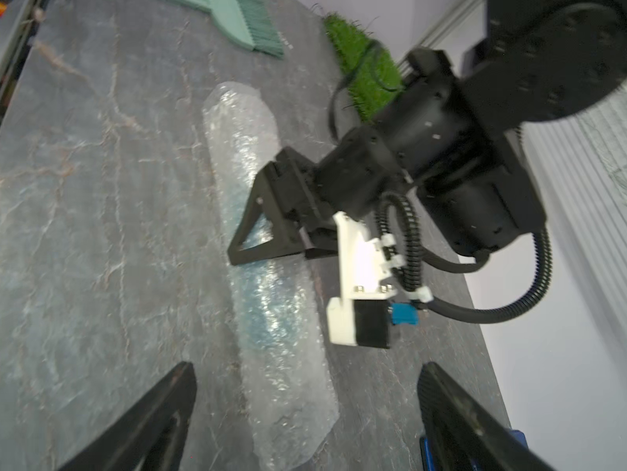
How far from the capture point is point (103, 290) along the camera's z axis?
0.200 metres

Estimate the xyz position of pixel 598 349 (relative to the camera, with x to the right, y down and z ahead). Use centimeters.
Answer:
(46.1, 17.3, 45.0)

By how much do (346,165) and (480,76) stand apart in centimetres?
8.4

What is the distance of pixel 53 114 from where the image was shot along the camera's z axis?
8.57 inches

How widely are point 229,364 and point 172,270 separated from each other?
0.096 m

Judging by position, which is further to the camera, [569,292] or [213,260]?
[569,292]

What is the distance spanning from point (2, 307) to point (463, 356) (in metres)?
0.585

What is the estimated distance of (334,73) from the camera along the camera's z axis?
548mm

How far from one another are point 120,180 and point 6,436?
178mm

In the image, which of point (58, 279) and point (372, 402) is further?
point (372, 402)

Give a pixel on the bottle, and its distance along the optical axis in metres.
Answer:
(272,321), 0.220 metres

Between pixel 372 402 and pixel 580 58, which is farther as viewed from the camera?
pixel 372 402

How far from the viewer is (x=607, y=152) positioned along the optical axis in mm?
483

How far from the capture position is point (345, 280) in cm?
18.5

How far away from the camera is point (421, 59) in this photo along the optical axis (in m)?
0.166

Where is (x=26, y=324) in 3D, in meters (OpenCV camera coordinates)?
(-0.193, 0.055, 0.170)

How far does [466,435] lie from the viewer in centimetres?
6.4

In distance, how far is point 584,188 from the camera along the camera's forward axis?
1.628ft
